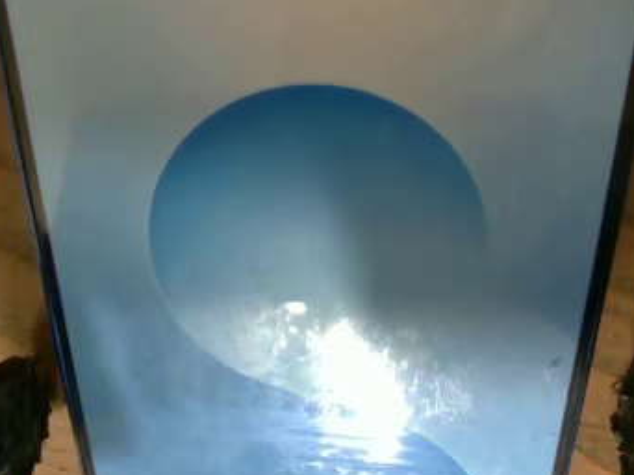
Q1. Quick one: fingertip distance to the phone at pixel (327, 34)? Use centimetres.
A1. 5.7

